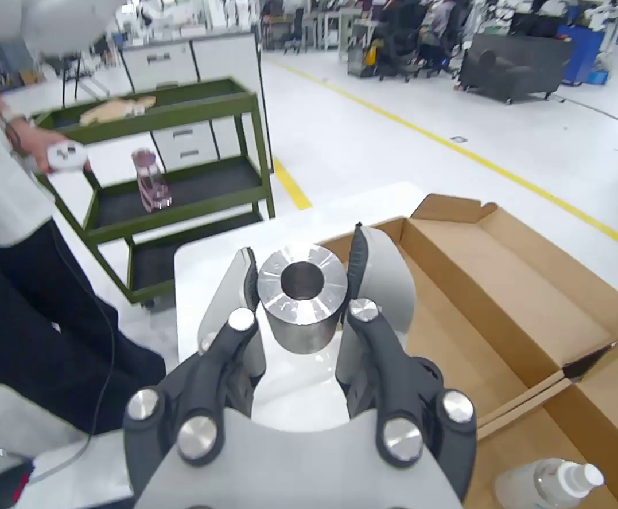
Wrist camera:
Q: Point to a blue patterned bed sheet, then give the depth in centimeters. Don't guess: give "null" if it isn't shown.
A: null
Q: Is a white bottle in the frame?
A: yes
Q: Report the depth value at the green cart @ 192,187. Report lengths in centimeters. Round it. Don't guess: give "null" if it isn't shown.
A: That's 111 cm.
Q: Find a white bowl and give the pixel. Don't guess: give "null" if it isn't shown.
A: null
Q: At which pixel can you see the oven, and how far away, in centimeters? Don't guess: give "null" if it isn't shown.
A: null
